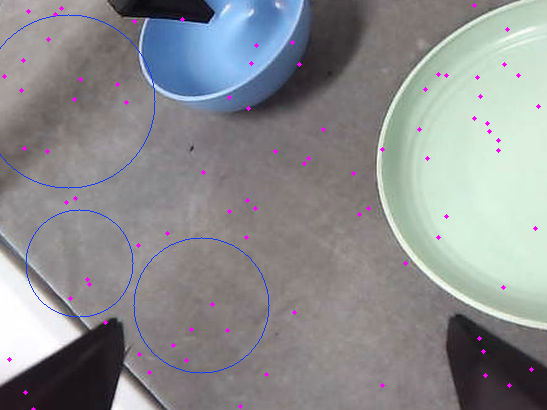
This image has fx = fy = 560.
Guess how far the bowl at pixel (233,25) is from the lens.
approx. 18.0in

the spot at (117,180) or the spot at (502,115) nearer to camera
the spot at (502,115)

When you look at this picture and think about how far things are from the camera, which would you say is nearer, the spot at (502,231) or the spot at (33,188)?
the spot at (502,231)

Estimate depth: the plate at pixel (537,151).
approx. 12.8in

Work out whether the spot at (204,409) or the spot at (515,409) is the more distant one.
the spot at (204,409)

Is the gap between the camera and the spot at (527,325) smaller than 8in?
no

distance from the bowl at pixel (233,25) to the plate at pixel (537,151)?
approx. 10.1in

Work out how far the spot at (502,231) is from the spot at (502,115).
approx. 3.0in

